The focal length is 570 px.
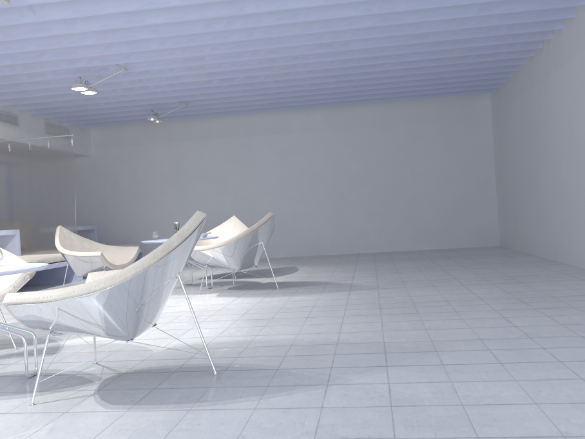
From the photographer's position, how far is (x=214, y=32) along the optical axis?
5.61 m

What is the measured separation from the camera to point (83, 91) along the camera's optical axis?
6.47 m

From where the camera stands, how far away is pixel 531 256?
7.32 m

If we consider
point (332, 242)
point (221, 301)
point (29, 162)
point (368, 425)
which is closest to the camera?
point (368, 425)

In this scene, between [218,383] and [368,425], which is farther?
[218,383]

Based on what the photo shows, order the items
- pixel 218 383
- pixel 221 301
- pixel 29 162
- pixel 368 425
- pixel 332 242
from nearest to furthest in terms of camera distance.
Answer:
pixel 368 425
pixel 218 383
pixel 221 301
pixel 29 162
pixel 332 242

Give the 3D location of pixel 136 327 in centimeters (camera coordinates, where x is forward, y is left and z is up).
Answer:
(247, 67, -47)

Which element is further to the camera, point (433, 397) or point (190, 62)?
point (190, 62)

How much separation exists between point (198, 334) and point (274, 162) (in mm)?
6526

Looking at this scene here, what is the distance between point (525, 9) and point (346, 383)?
4307 millimetres

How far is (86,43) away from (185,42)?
93cm

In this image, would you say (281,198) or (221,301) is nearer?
(221,301)

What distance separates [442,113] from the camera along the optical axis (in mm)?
9511

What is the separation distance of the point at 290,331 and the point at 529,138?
519 centimetres

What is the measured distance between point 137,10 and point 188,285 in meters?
3.03

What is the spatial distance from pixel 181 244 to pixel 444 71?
19.1 feet

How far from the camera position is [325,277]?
20.8ft

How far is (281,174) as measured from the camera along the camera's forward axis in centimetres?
989

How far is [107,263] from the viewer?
574cm

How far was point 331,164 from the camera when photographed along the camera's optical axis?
9767mm

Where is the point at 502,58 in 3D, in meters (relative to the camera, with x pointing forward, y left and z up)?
(6.93, -2.56, 1.96)

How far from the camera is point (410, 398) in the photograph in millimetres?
2135

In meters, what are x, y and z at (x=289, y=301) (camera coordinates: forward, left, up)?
(4.75, 0.02, -0.68)
